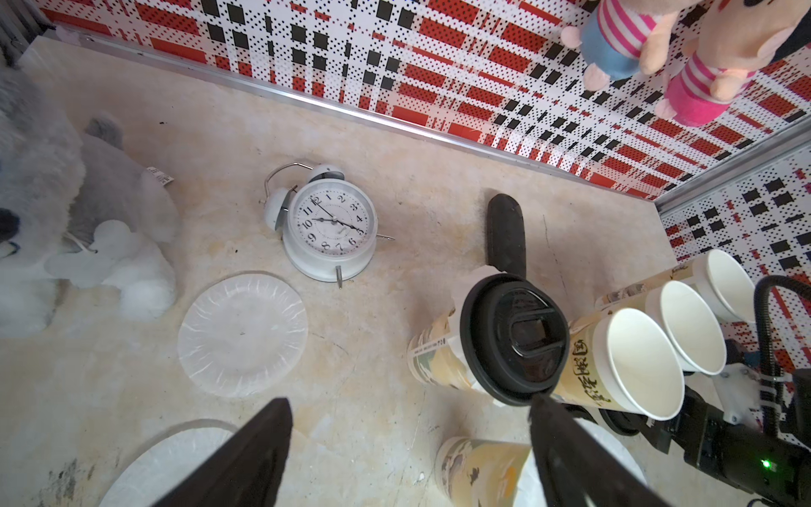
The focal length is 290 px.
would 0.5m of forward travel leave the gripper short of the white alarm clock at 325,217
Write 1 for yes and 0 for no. 0
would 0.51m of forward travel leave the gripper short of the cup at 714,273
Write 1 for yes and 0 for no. 0
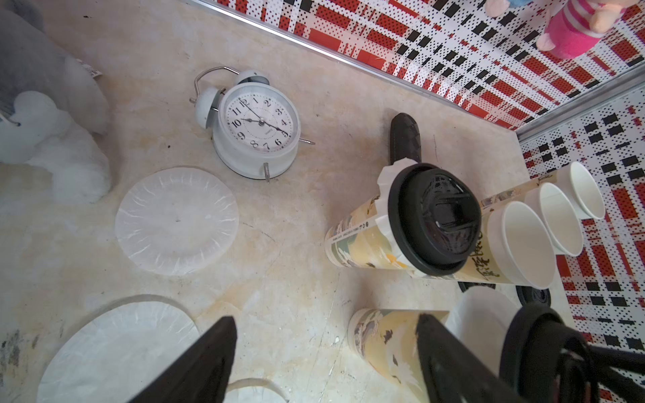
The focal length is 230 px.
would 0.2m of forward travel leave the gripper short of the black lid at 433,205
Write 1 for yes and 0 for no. 0
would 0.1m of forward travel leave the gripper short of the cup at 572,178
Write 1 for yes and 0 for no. 1
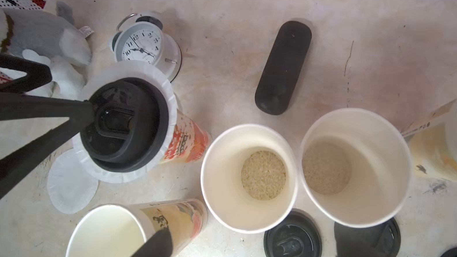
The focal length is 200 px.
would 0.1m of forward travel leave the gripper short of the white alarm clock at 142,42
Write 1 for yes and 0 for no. 1
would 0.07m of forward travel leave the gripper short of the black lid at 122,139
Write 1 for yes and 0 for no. 1
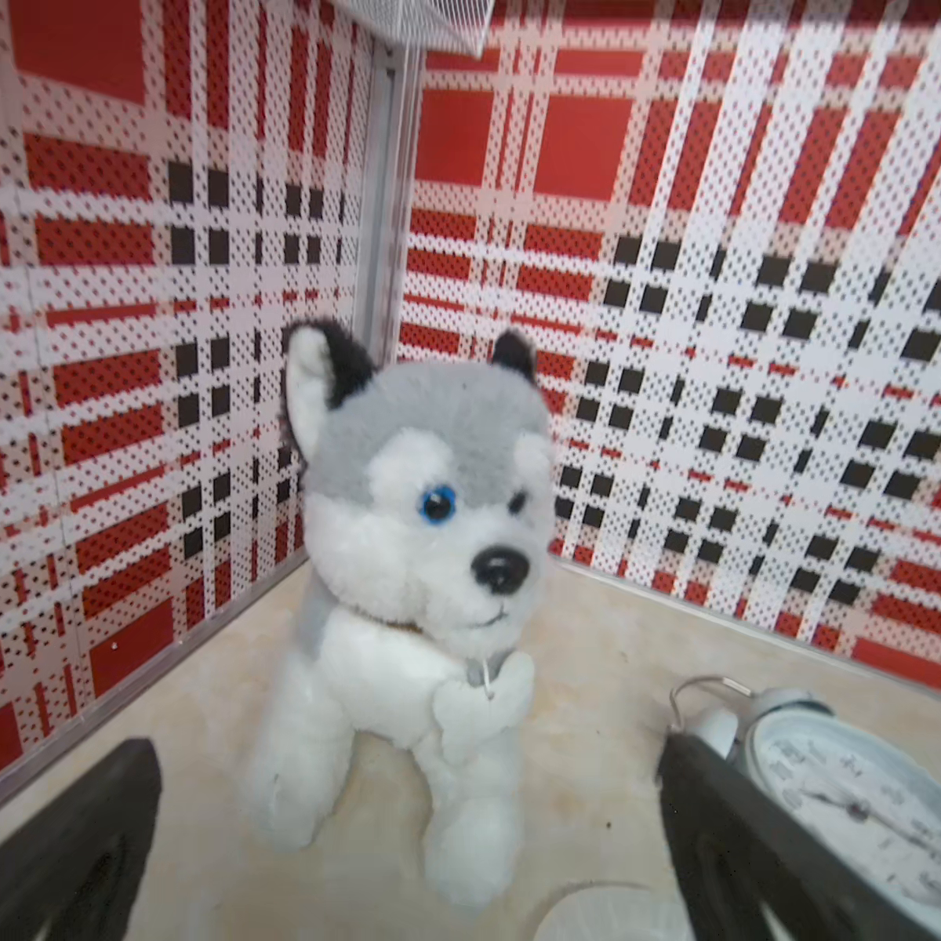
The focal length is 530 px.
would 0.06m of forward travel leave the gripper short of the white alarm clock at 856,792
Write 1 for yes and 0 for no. 1
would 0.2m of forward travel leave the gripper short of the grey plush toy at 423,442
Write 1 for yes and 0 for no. 0
